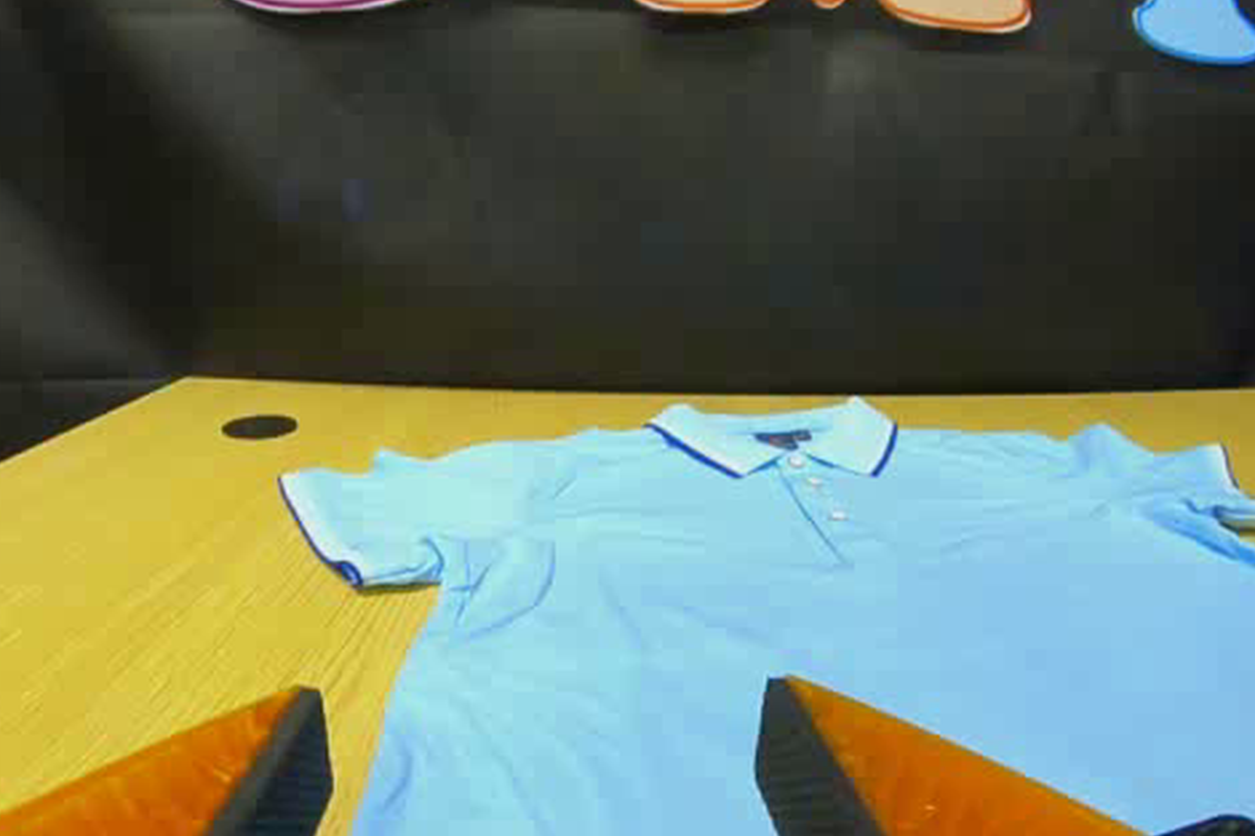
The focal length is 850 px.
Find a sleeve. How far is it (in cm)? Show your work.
Position in the image: (383, 519)
Edges: (300, 527), (540, 505)
Span in pixels = √((540 − 300)² + (527 − 505)²) = 241 px
True span ≈ 11.8 cm
Distance = focal length × true span / span in pixels = 850 × 11.8 / 241 = 41.6 cm
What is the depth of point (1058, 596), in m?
0.284
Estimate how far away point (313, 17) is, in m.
0.607
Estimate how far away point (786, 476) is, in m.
0.443
